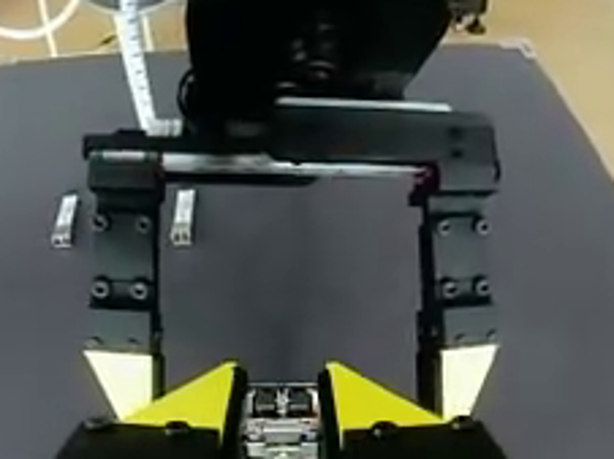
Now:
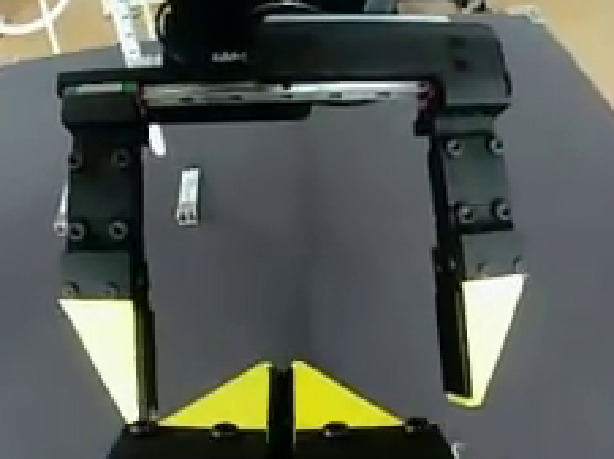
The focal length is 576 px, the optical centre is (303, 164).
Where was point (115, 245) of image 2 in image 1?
[136, 305]
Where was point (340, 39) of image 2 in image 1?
[348, 124]
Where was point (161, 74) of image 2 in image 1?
[179, 144]
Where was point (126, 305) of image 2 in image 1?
[145, 358]
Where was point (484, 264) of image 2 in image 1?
[462, 335]
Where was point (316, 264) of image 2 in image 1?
[302, 291]
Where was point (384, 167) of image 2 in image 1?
[372, 197]
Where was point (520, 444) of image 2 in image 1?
out of view
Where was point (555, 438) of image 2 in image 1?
out of view
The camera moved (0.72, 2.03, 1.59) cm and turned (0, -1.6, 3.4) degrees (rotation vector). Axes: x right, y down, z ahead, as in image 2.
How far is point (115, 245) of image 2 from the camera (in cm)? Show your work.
Same point in image 1: (136, 305)
Lens distortion: too large to triangulate
Depth ≈ 15.0 cm
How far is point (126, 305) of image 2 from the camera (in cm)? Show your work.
Same point in image 1: (145, 358)
Lens distortion: too large to triangulate
Depth ≈ 14.3 cm
